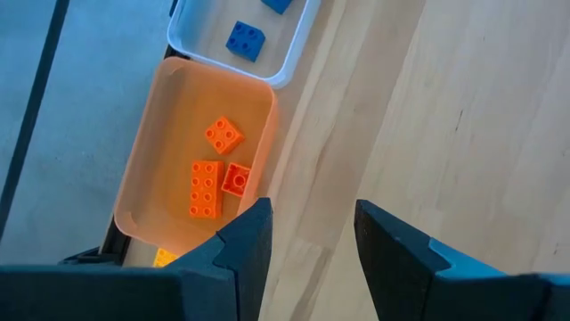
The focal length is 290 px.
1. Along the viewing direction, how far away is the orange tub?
34.4 cm
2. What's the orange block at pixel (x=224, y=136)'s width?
3.3 cm
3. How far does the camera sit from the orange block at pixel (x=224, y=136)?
32.0 cm
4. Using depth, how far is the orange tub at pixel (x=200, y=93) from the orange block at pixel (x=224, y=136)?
6.8 cm
